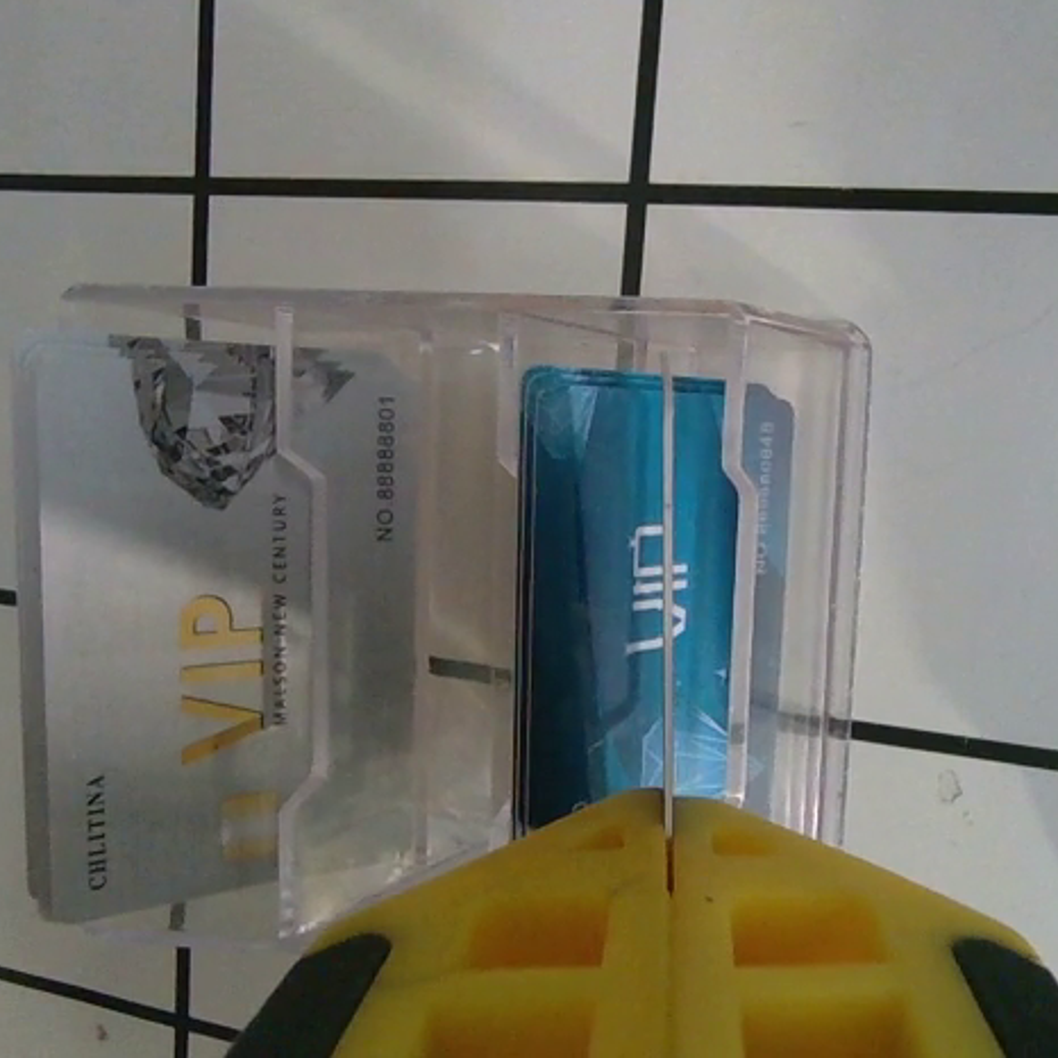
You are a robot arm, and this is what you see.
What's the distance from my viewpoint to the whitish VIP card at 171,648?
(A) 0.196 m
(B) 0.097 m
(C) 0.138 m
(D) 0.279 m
(C)
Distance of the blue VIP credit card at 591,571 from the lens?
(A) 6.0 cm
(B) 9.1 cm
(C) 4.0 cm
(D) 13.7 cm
(D)
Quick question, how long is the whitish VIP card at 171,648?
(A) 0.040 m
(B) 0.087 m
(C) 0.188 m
(B)
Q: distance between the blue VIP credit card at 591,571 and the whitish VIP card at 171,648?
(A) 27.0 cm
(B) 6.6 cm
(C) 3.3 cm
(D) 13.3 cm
(B)
